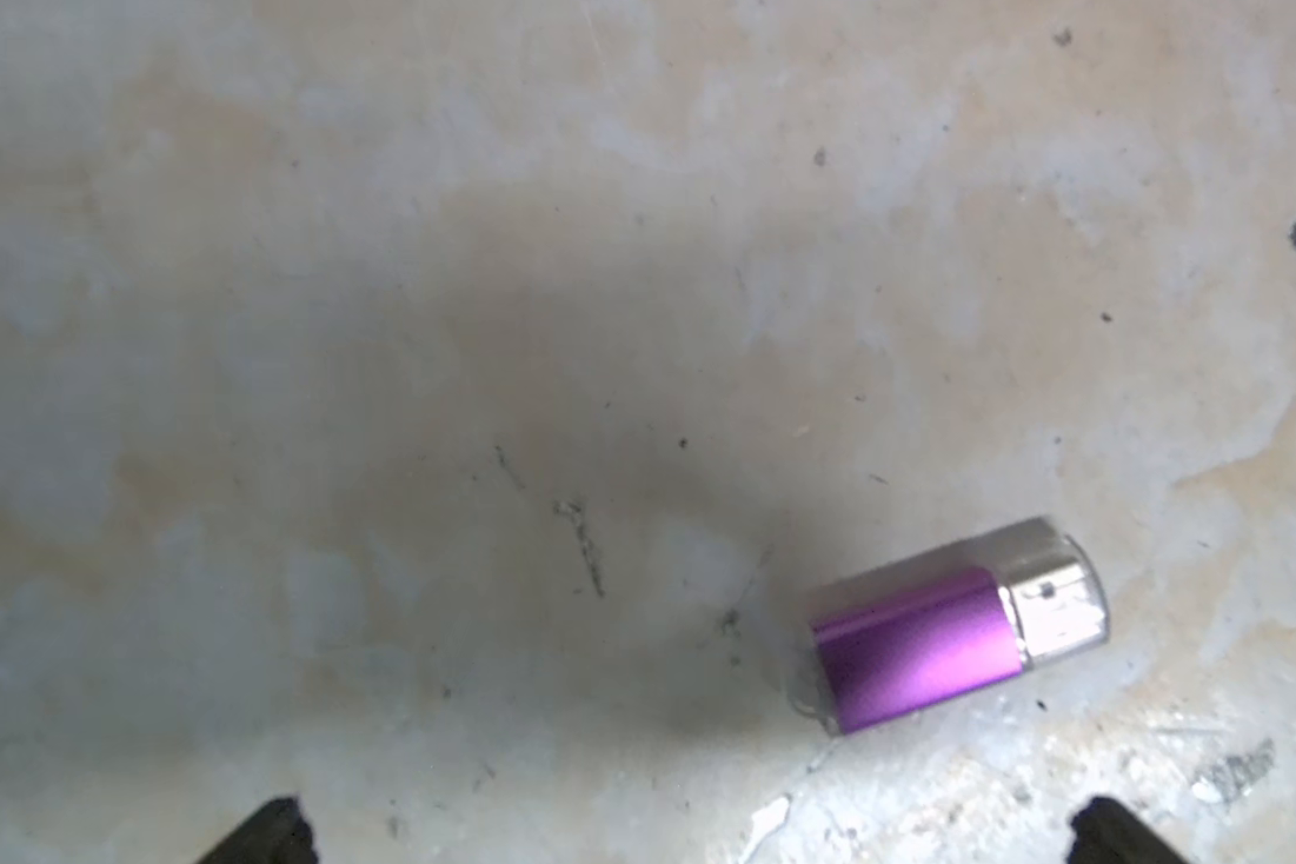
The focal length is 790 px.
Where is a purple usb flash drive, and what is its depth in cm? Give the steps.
Location: (1004, 612)
Edges: (823, 666), (1092, 571)
Span in the image = √((1092 - 823)² + (666 - 571)²) = 285 px
Real span ≈ 4.7 cm
Depth = focal length · real span / span in the image = 790 · 4.7 / 285 = 13.0 cm
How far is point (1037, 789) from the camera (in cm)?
13.5
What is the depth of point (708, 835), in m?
0.13
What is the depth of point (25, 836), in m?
0.13
